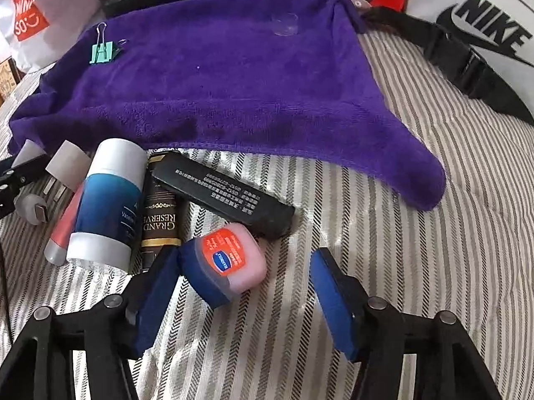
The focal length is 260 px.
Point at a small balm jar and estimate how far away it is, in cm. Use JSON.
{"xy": [223, 264], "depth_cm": 11.1}
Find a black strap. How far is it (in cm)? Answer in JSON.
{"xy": [416, 32], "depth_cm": 21.3}
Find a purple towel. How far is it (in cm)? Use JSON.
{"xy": [204, 73], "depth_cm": 20.8}
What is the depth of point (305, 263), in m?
0.12
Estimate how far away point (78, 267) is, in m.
0.13
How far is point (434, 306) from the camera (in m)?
0.10
